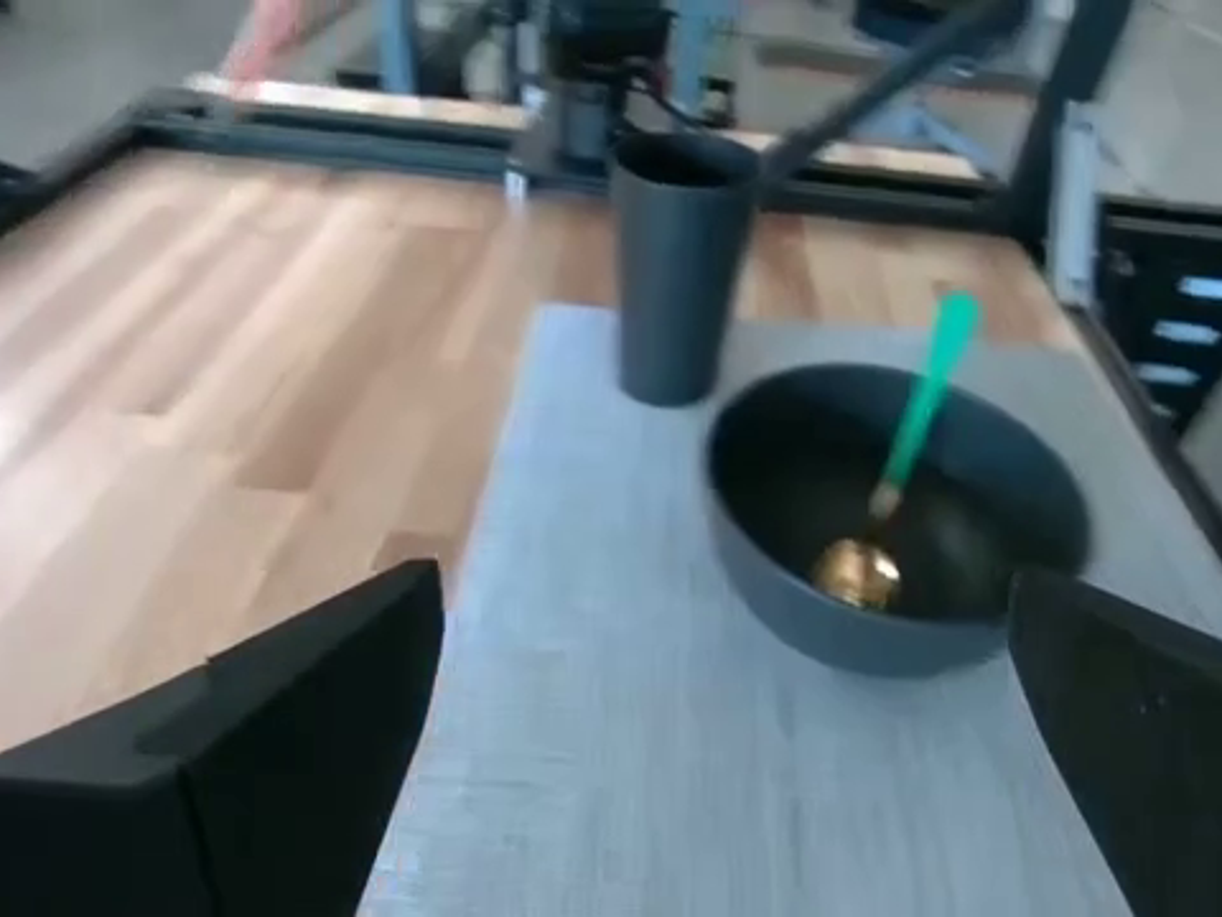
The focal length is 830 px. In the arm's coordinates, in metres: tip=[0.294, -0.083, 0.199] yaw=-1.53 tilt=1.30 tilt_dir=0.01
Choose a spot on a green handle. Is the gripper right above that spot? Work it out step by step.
Green handle: at (925, 396)
Where the gripper would land: below the image
Gap right in the image ≈ 0.112 m
Gap up in the image ≈ 0.233 m
Image right, in the arm's axes = (cos(yaw), sin(yaw)) = (cos(-1.53), sin(-1.53)) = (0.041, -0.999)
Image up, in the arm's axes = (-sin(yaw), cos(yaw)) = (0.999, 0.041)
Move = gap right × image right + gap up × image up = 0.112 × (0.041, -0.999) + 0.233 × (0.999, 0.041) = (0.237, -0.102) m
Goal = tip + move = (0.294, -0.083) + (0.237, -0.102) = (0.531, -0.185) m
Distance to move = √(0.237² + (-0.102)²) = 0.258 m
Lined up (within 0.02 m)? 0.258 ≥ 0.02, so no
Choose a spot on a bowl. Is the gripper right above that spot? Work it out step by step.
Bowl: at (899, 528)
Where the gripper would land: below the image
Gap right in the image ≈ 0.113 m
Gap up in the image ≈ 0.213 m
Image right, in the arm's axes = (cos(yaw), sin(yaw)) = (cos(-1.53), sin(-1.53)) = (0.041, -0.999)
Image up, in the arm's axes = (-sin(yaw), cos(yaw)) = (0.999, 0.041)
Move = gap right × image right + gap up × image up = 0.113 × (0.041, -0.999) + 0.213 × (0.999, 0.041) = (0.217, -0.104) m
Goal = tip + move = (0.294, -0.083) + (0.217, -0.104) = (0.511, -0.187) m
Distance to move = √(0.217² + (-0.104)²) = 0.241 m
Lined up (within 0.02 m)? 0.241 ≥ 0.02, so no
